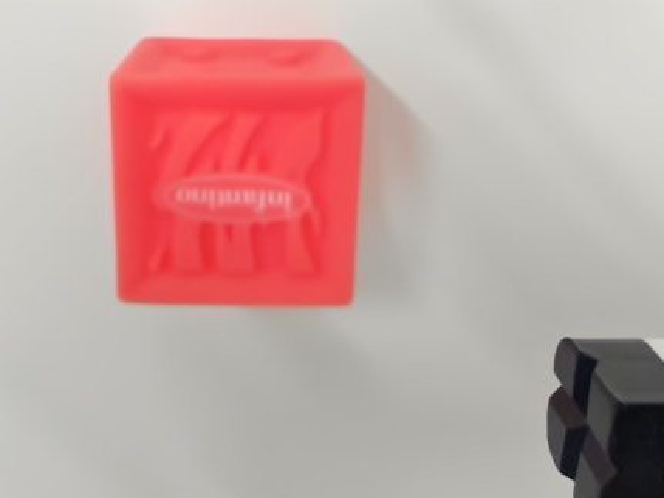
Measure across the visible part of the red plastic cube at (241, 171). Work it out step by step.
Real size ≈ 5.2 cm
Endpoints: (115, 170), (358, 173)
Size in the image = √((358 − 115)² + (173 − 170)²) = 243 px
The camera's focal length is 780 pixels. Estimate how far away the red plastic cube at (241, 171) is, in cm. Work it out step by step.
Distance = focal length × real size / size in the image = 780 × 5.2 / 243 = 16.7 cm
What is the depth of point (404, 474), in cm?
24.7
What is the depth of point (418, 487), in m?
0.248
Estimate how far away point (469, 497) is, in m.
0.249
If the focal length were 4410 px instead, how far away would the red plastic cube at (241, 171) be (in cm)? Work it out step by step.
Distance = focal length × real size / size in the image = 4410 × 5.2 / 243 = 94.4 cm
